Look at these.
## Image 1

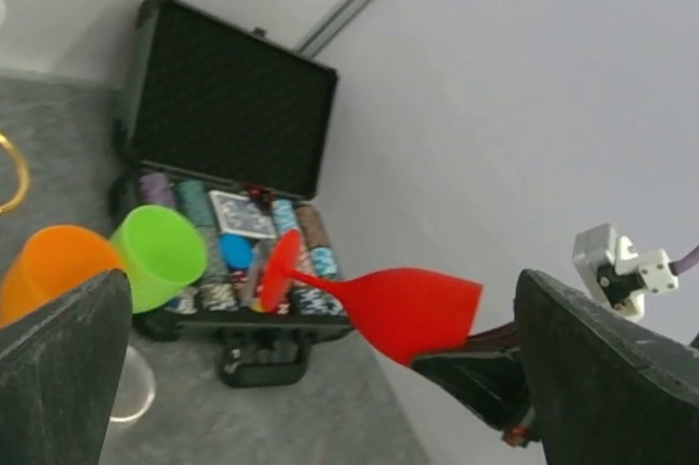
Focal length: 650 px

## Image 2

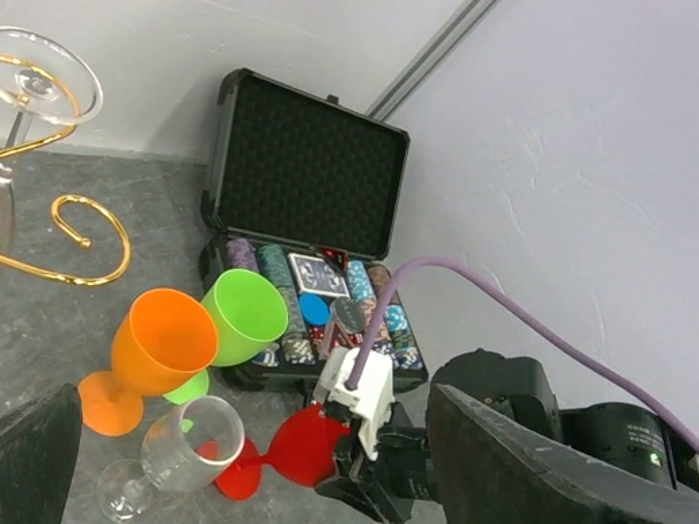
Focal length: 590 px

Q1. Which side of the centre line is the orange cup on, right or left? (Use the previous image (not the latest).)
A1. left

